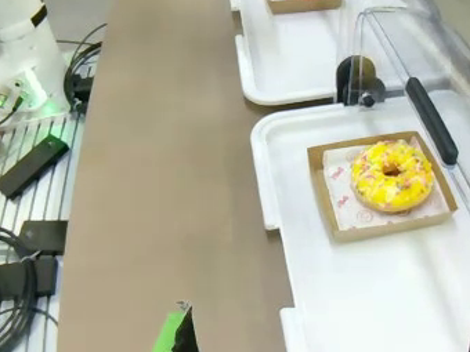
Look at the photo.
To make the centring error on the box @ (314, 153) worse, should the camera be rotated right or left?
left

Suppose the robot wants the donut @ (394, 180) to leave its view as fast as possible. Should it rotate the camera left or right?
left

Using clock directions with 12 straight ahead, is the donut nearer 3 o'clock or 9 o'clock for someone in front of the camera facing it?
9 o'clock

